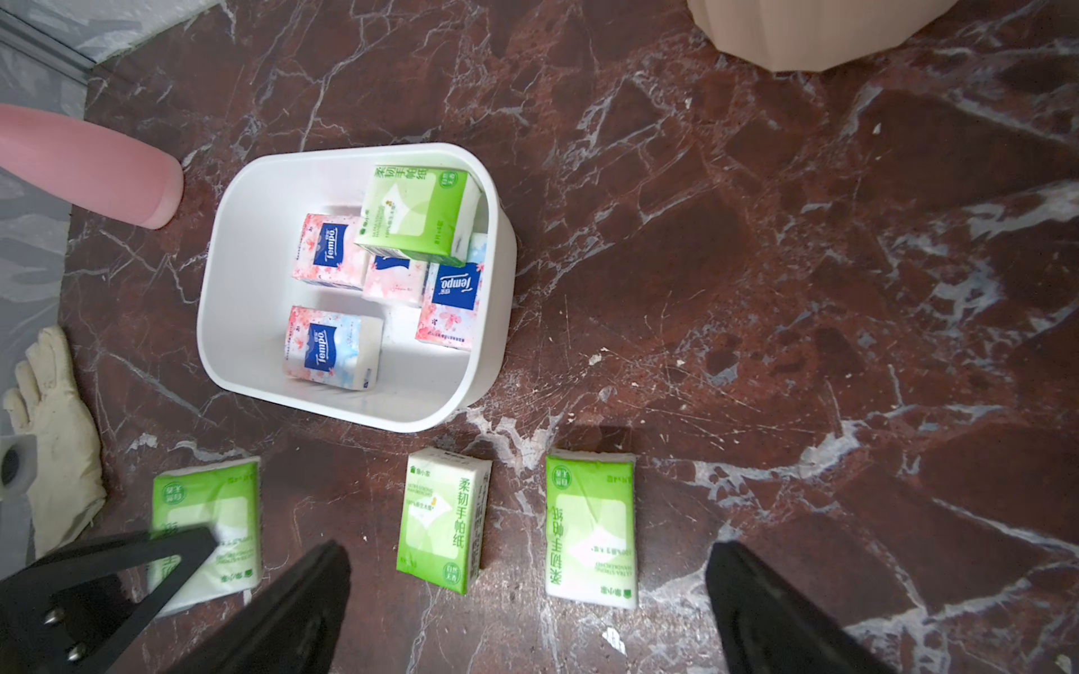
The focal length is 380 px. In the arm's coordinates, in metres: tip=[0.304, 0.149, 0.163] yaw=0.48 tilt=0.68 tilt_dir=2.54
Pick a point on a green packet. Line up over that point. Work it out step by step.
Green packet: at (590, 481)
Spot straight below the gripper: (609, 463)
Offset right in the picture ~ -0.012 m
Offset up in the picture ~ -0.010 m
Picture right, in the arm's axes = (cos(yaw), sin(yaw)) = (cos(0.48), sin(0.48)) = (0.887, 0.462)
Picture up, in the arm's axes = (-sin(yaw), cos(yaw)) = (-0.462, 0.887)
Move = offset right * picture right + offset up * picture up = -0.012 * (0.887, 0.462) + (-0.010) * (-0.462, 0.887) = (-0.006, -0.014) m
New position = tip + move = (0.304, 0.149) + (-0.006, -0.014) = (0.298, 0.135) m
Distance to move = sqrt((-0.006)**2 + (-0.014)**2) = 0.015 m
Already lined up (within 0.02 m)? 0.015 < 0.02, so yes
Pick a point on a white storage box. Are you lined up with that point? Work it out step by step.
White storage box: at (433, 380)
Spot straight below the gripper: (609, 463)
Offset right in the picture ~ -0.133 m
Offset up in the picture ~ 0.045 m
Picture right, in the arm's axes = (cos(yaw), sin(yaw)) = (cos(0.48), sin(0.48)) = (0.887, 0.462)
Picture up, in the arm's axes = (-sin(yaw), cos(yaw)) = (-0.462, 0.887)
Move = offset right * picture right + offset up * picture up = -0.133 * (0.887, 0.462) + 0.045 * (-0.462, 0.887) = (-0.139, -0.022) m
New position = tip + move = (0.304, 0.149) + (-0.139, -0.022) = (0.165, 0.127) m
Distance to move = sqrt((-0.139)**2 + (-0.022)**2) = 0.141 m
Lined up (within 0.02 m)? 0.141 >= 0.02, so no
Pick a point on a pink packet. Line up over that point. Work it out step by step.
Pink packet: at (331, 260)
Spot straight below the gripper: (609, 463)
Offset right in the picture ~ -0.209 m
Offset up in the picture ~ 0.130 m
Picture right, in the arm's axes = (cos(yaw), sin(yaw)) = (cos(0.48), sin(0.48)) = (0.887, 0.462)
Picture up, in the arm's axes = (-sin(yaw), cos(yaw)) = (-0.462, 0.887)
Move = offset right * picture right + offset up * picture up = -0.209 * (0.887, 0.462) + 0.130 * (-0.462, 0.887) = (-0.245, 0.019) m
New position = tip + move = (0.304, 0.149) + (-0.245, 0.019) = (0.059, 0.168) m
Distance to move = sqrt((-0.245)**2 + 0.019**2) = 0.246 m
Already lined up (within 0.02 m)? 0.246 >= 0.02, so no
